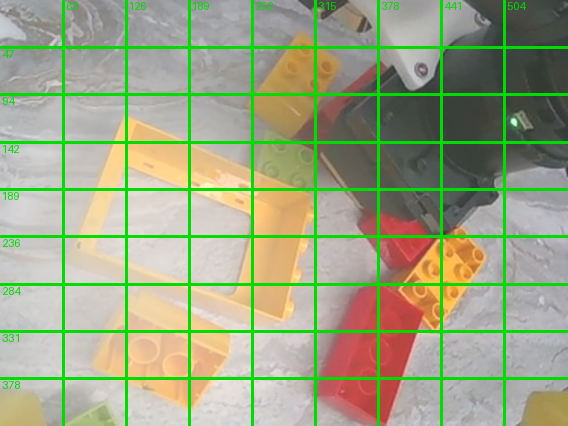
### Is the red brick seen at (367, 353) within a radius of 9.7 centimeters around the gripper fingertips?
No.

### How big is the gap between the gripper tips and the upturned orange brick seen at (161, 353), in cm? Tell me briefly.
Around 16.2 centimeters, I'd say.

